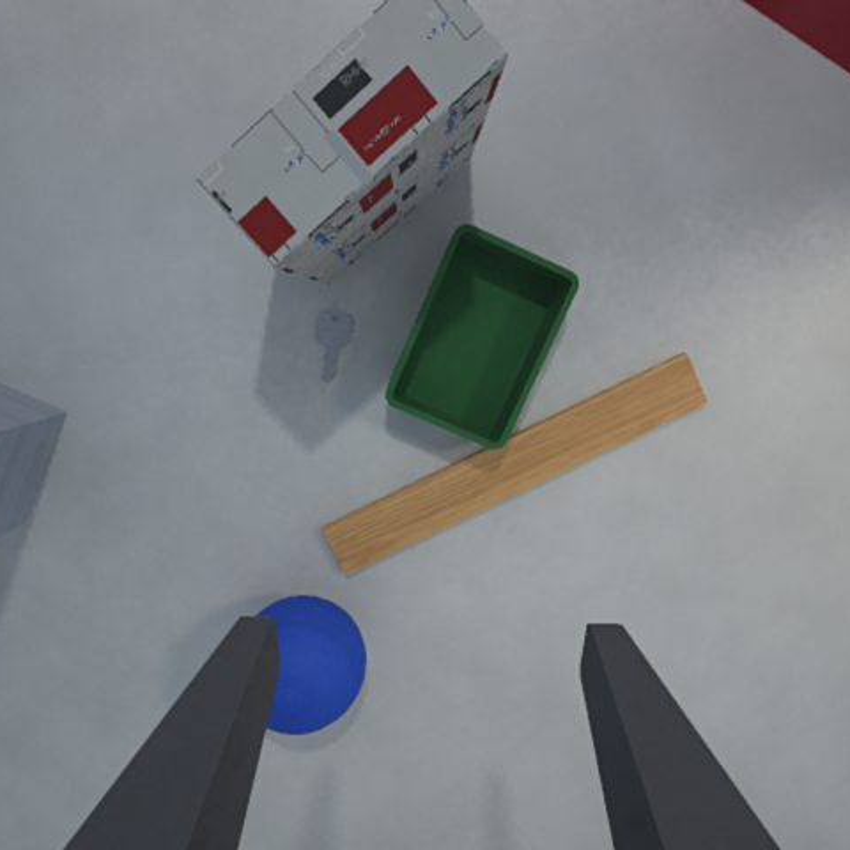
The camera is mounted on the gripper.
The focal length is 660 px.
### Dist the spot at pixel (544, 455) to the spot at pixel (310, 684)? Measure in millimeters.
161

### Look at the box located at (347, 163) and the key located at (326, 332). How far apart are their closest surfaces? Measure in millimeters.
12

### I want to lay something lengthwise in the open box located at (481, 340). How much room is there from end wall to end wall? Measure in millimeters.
85

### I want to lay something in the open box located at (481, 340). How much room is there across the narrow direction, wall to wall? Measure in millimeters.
57

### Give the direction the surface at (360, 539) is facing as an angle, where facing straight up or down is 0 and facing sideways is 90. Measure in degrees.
0

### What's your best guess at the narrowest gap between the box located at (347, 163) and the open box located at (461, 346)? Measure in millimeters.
23

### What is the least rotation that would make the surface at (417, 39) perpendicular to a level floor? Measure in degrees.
90

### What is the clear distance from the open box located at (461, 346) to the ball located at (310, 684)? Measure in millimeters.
106

